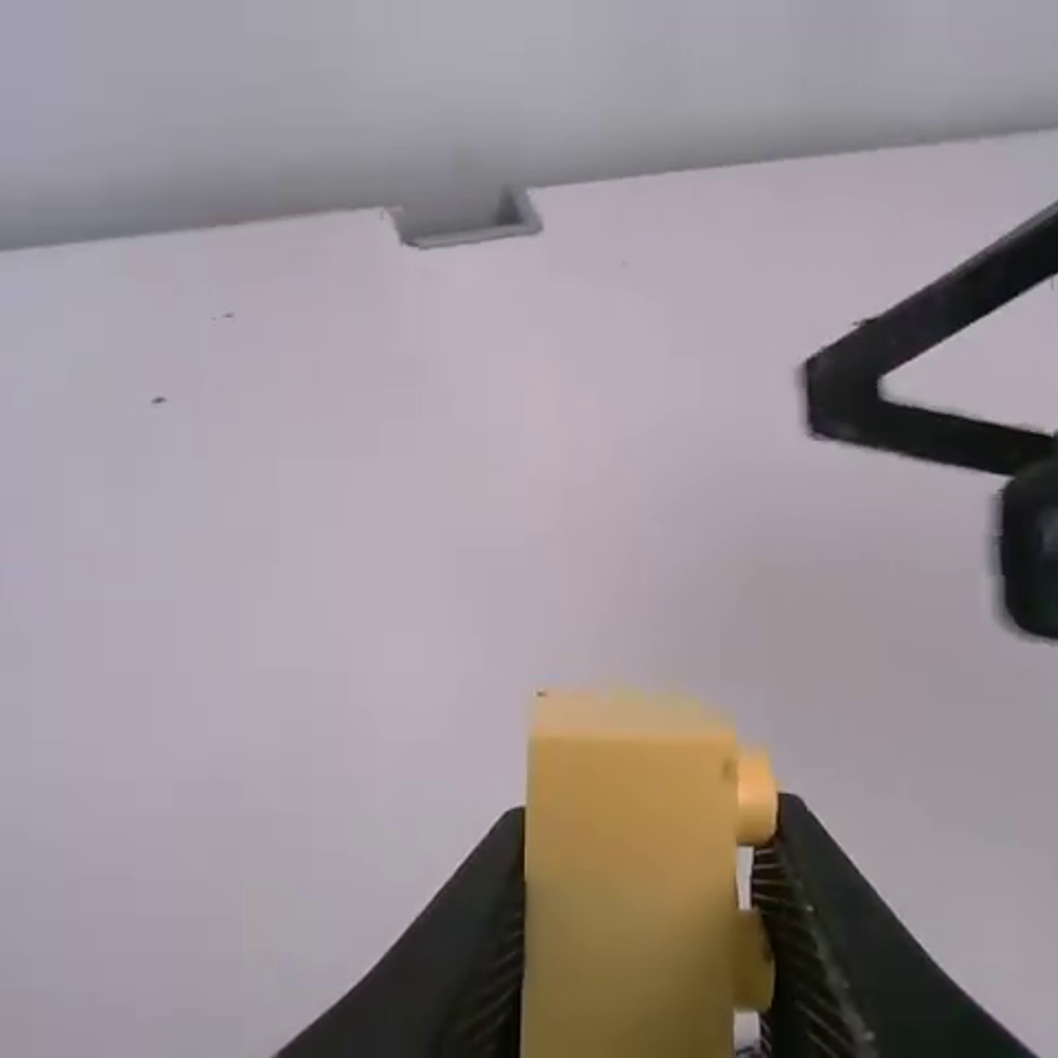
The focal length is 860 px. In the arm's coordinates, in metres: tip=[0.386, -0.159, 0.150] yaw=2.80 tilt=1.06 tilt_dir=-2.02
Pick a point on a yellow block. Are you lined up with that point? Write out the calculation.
Yellow block: pixel (631, 882)
Going straight down, the gripper lands at: (653, 849)
Offset right in the picture ≈ -0.006 m
Offset up in the picture ≈ -0.007 m
Picture right, in the arm's axes = (cos(yaw), sin(yaw)) = (cos(2.80), sin(2.80)) = (-0.942, 0.335)
Picture up, in the arm's axes = (-sin(yaw), cos(yaw)) = (-0.335, -0.942)
Move = offset right × picture right + offset up × picture up = -0.006 × (-0.942, 0.335) + (-0.007) × (-0.335, -0.942) = (0.008, 0.005) m
New position = tip + move = (0.386, -0.159) + (0.008, 0.005) = (0.394, -0.154) m
Length of the move = √(0.008² + 0.005²) = 0.009 m
Lined up (within 0.02 m)? 0.009 < 0.02, so yes
